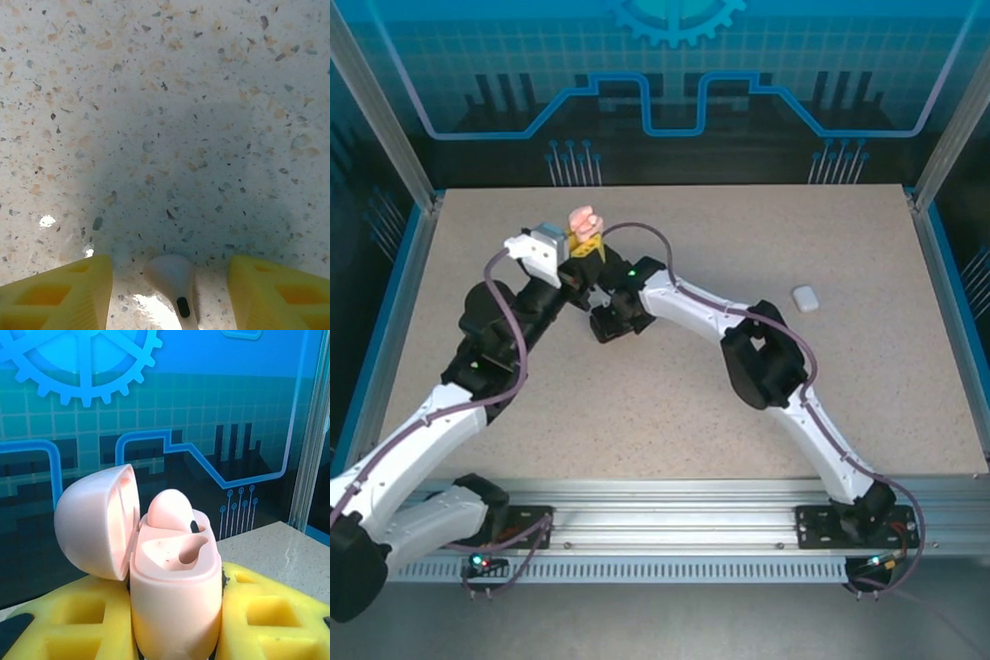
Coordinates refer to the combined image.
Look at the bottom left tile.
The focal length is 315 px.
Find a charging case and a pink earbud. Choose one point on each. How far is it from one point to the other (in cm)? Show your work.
Charging case: pixel (175, 596), depth ~ 5.8 cm
Pink earbud: pixel (171, 510), depth ~ 8.4 cm
Difference in the image plane ~ 1.3 cm
Depth difference = 8.4 - 5.8 = 2.6 cm
Straight-line distance = sqrt(difference in the image plane**2 + depth difference**2) = sqrt(1.3**2 + 2.6**2) = 2.9 cm
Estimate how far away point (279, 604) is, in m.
0.067
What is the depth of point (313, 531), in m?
0.891
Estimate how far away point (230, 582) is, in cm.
7.4
